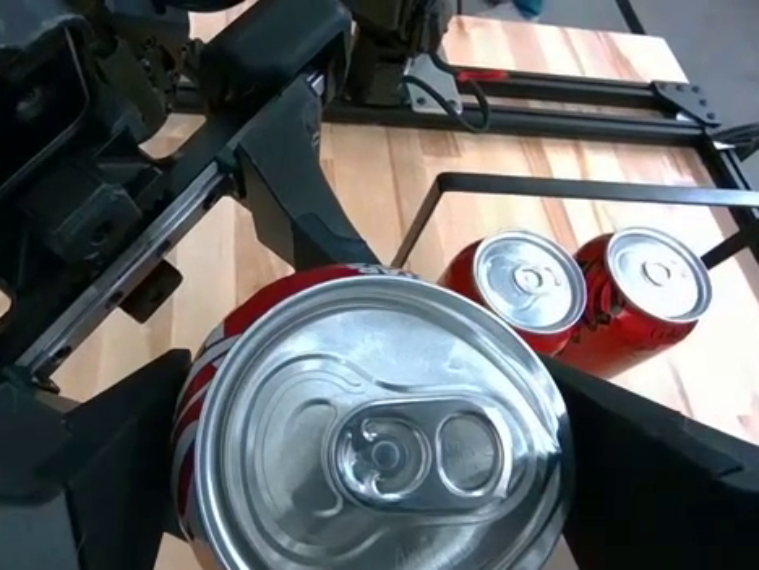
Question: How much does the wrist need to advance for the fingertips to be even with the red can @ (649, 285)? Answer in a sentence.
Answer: Along where the gripper points, the separation between its tips and the red can @ (649, 285) is 0.135 meters.

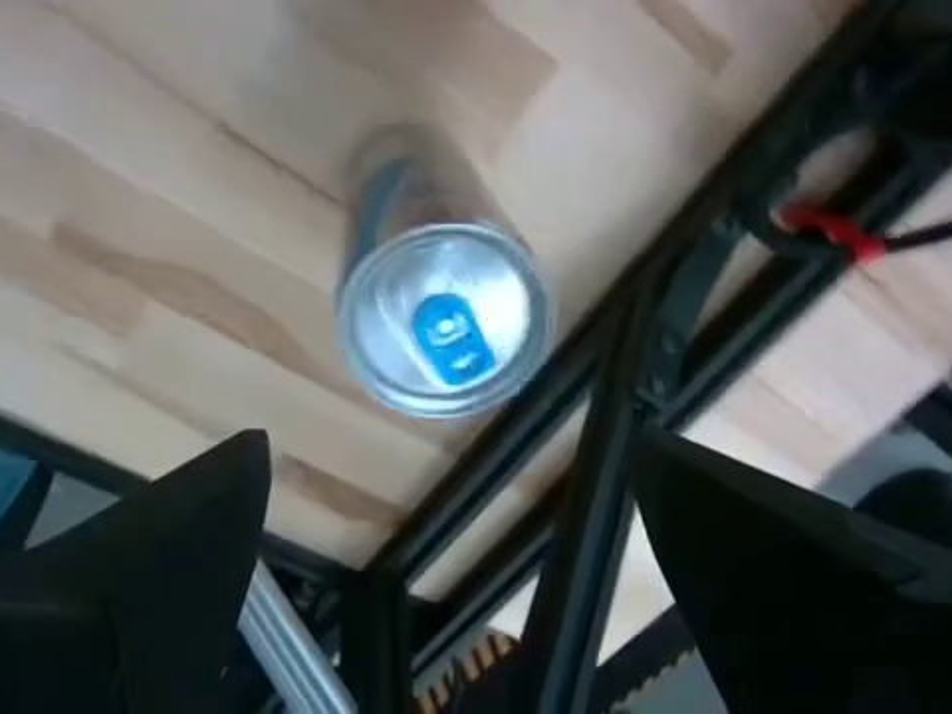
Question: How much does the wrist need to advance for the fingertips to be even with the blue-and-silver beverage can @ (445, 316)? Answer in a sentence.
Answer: Along where the gripper points, the separation between its tips and the blue-and-silver beverage can @ (445, 316) is 0.052 meters.

